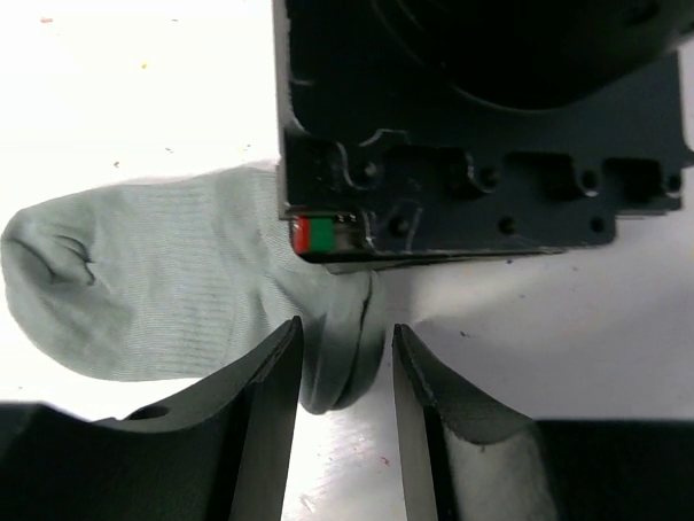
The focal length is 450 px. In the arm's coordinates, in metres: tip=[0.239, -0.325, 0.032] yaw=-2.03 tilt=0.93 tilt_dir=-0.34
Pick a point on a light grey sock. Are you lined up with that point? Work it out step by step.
Light grey sock: pixel (150, 287)
Spot straight below the gripper: (354, 329)
Error right in the image: about -0.085 m
Error up in the image: about 0.014 m
Image right, in the arm's axes = (cos(yaw), sin(yaw)) = (cos(-2.03), sin(-2.03)) = (-0.443, -0.896)
Image up, in the arm's axes = (-sin(yaw), cos(yaw)) = (0.896, -0.443)
Move = error right * image right + error up * image up = -0.085 * (-0.443, -0.896) + 0.014 * (0.896, -0.443) = (0.050, 0.070) m
New position = tip + move = (0.239, -0.325) + (0.050, 0.070) = (0.289, -0.255) m
Distance to move = sqrt(0.050^2 + 0.070^2) = 0.086 m
Lined up (within 0.02 m)? 0.086 >= 0.02, so no
